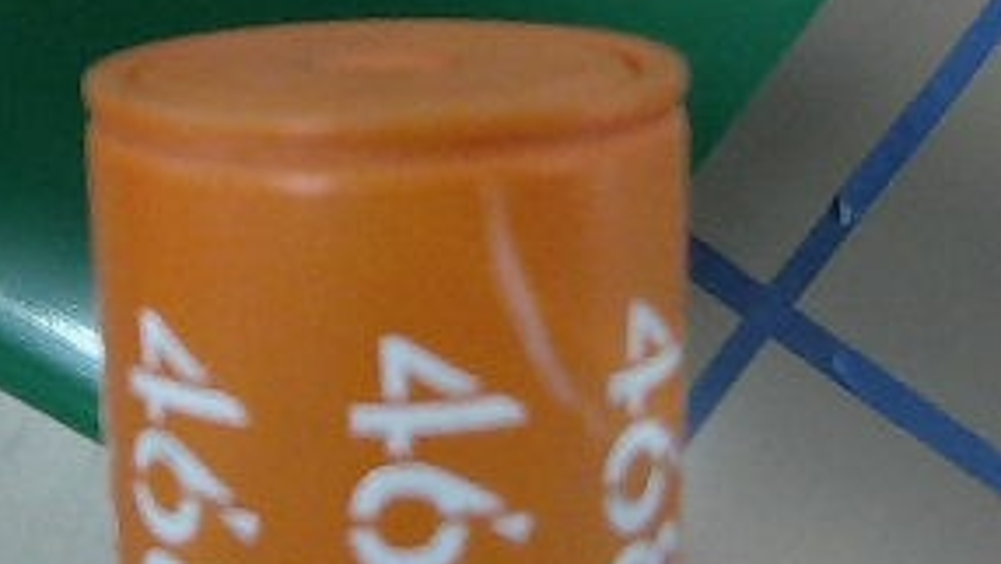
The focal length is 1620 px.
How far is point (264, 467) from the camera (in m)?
0.115
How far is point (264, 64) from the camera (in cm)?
13.0
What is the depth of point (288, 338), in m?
0.112
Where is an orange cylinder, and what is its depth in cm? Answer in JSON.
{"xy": [383, 457], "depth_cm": 11.2}
